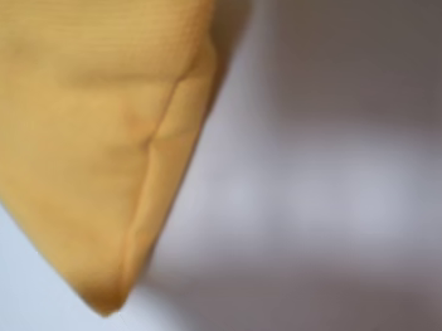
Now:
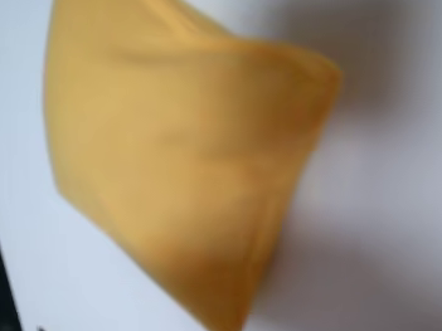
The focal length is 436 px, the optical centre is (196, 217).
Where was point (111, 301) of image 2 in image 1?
[11, 257]
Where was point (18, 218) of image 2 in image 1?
out of view
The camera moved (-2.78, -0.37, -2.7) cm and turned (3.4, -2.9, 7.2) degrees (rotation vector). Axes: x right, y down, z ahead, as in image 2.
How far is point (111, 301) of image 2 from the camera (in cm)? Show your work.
In image 1: (11, 257)
Lens distortion: small
Corrected for the turn = (11, 257) rotated by (-3.4, 2.9, -7.2) degrees = (43, 303)
Shift in x = 43 - 111 = -68 px
Pixels from centre = 43 - 196 = -153 px
Depth = (focal length * move right - pixels from centre * move ahead) / shift = (436 * (-2.78) - (-153) * (-2.7)) / (-68) = (-1212.08 - 413.1) / (-68) = -1625.18 / (-68) = 23.9 cm
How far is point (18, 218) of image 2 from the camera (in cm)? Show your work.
In image 1: out of view, so can't triangulate
Depth: about 25.8 cm
